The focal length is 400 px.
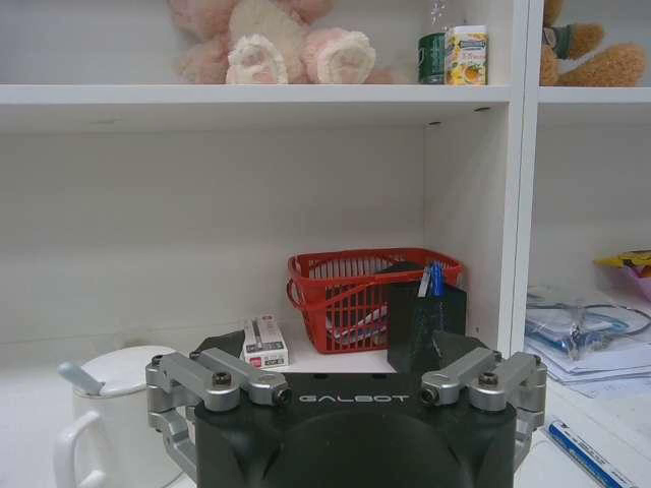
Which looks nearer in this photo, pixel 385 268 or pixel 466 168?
pixel 466 168

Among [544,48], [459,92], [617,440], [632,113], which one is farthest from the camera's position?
[632,113]

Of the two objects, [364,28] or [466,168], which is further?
[364,28]

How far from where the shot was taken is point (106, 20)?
583 millimetres

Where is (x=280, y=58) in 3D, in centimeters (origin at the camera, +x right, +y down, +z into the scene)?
(-4.7, -21.9, 46.0)

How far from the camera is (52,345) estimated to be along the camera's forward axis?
62.4 cm

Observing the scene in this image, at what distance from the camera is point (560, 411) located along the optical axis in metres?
0.412

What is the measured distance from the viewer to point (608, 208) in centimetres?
78.8

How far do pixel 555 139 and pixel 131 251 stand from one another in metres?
0.784

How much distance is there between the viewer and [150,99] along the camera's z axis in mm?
396

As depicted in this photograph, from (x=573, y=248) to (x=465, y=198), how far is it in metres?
0.372

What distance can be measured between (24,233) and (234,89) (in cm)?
44.8

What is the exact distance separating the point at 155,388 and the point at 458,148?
0.543 meters

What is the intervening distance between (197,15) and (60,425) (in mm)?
535

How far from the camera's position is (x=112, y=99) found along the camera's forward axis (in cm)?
38.9

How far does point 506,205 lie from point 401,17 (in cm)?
38.5

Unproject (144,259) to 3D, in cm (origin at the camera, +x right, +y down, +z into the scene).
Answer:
(-28.8, 2.1, 65.0)

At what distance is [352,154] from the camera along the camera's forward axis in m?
0.679

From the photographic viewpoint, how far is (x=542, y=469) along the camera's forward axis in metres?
0.332

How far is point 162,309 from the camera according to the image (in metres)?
0.667

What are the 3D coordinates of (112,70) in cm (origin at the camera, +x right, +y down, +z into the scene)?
(-31.4, -26.6, 59.5)

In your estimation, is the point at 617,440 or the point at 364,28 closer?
the point at 617,440

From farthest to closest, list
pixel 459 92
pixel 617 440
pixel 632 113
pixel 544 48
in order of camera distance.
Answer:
pixel 632 113 > pixel 544 48 > pixel 459 92 > pixel 617 440
